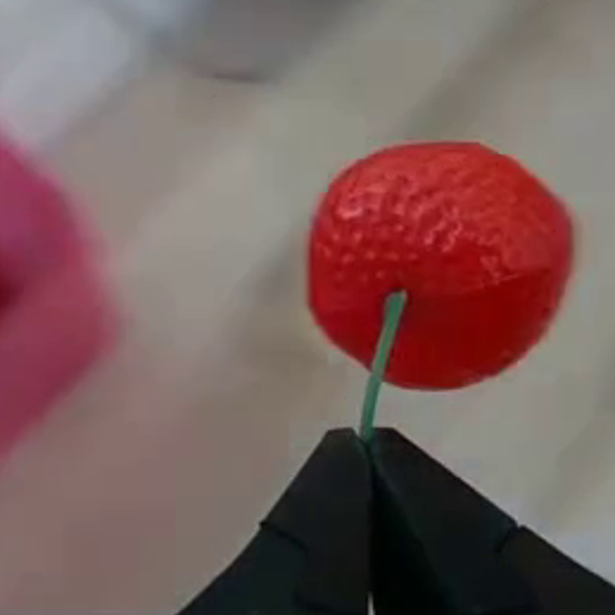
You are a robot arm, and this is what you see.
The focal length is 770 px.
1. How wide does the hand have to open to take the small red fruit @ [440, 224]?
3.8cm
